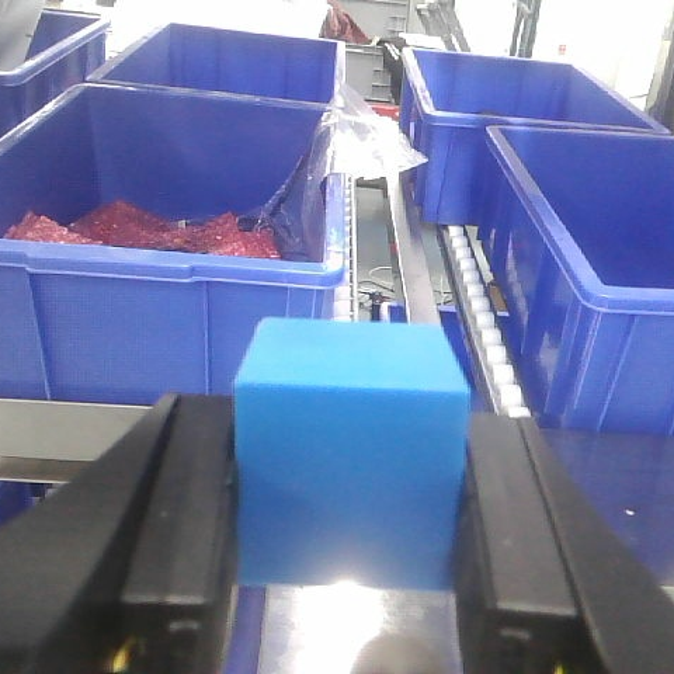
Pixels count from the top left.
In reality, the plain matte bright blue block is 3.3 cm wide.
